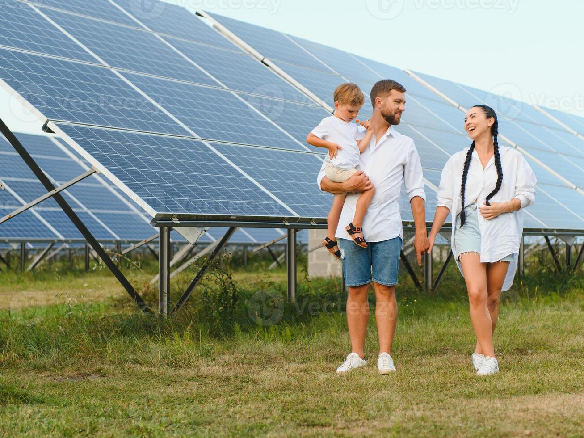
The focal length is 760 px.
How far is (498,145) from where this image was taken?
497 cm

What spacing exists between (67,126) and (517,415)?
162 inches

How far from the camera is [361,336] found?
4.96 metres

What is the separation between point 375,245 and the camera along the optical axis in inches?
191

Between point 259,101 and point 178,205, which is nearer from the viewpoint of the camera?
point 178,205

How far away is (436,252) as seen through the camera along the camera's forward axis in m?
16.2

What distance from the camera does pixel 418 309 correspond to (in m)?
8.22

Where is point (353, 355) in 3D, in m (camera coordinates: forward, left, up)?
(4.90, -0.40, -0.87)

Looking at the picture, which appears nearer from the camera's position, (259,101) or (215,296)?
(215,296)

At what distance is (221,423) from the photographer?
11.7 feet

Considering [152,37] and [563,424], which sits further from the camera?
[152,37]

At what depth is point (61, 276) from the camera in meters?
15.3

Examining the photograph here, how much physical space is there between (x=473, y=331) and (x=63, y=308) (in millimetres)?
5534

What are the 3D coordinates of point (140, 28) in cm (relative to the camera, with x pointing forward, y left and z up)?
(947, 187, 235)

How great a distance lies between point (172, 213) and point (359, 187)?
4.98 feet

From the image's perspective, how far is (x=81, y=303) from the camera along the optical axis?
33.3ft

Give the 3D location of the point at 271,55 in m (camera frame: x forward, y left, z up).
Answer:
(11.23, 0.30, 2.40)

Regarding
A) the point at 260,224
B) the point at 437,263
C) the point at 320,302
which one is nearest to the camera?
the point at 260,224

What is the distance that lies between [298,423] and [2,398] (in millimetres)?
1668

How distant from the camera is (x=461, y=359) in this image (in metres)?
5.28

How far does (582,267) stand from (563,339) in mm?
9585

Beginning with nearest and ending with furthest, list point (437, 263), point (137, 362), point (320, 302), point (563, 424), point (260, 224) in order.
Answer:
point (563, 424)
point (137, 362)
point (260, 224)
point (320, 302)
point (437, 263)

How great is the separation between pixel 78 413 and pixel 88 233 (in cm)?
292
